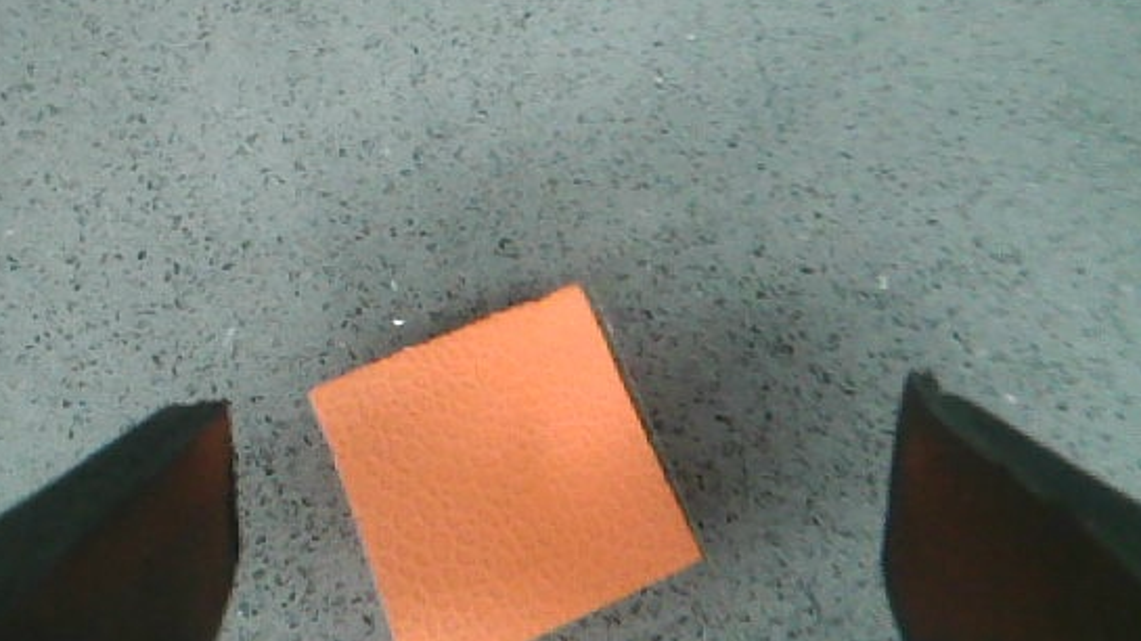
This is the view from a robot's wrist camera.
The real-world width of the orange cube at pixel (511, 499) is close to 5.8 centimeters.
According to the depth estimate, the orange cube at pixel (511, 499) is 19.8 centimeters from the camera.
